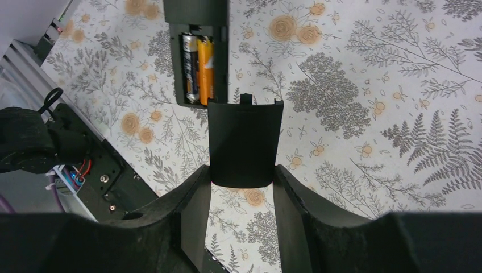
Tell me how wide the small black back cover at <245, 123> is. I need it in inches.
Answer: ~1.5 in
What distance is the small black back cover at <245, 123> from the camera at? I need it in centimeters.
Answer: ~12.9 cm
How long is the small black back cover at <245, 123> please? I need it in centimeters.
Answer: ~5.5 cm
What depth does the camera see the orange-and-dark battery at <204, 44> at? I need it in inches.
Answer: ~5.9 in
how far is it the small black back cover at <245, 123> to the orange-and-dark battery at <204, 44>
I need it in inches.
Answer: ~2.3 in
